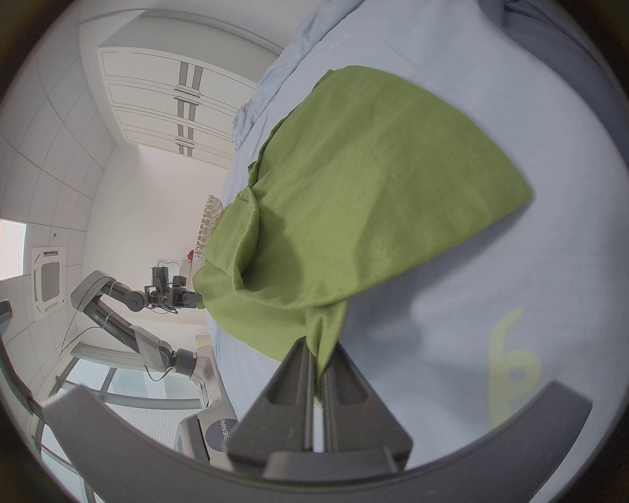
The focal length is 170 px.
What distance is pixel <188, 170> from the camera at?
192.6 centimeters
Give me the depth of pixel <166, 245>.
228.2 centimeters
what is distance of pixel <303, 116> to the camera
15.6 centimeters
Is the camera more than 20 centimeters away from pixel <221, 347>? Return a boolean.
true
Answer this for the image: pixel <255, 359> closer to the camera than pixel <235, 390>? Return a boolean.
true
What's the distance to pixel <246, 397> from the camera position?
18.3 centimeters
